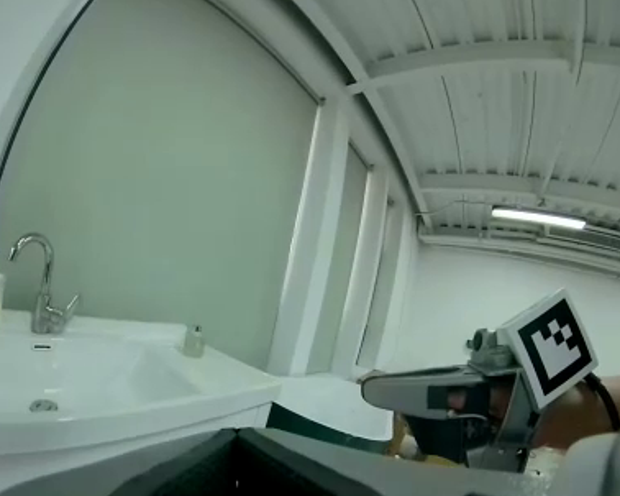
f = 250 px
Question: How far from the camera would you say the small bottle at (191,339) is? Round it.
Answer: 26 in

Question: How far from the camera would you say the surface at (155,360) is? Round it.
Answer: 21 in

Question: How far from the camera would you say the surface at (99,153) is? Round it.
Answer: 28 in

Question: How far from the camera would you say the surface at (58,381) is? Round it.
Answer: 13 in

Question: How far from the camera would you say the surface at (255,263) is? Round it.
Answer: 57 in

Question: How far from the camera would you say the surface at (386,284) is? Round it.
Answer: 130 in

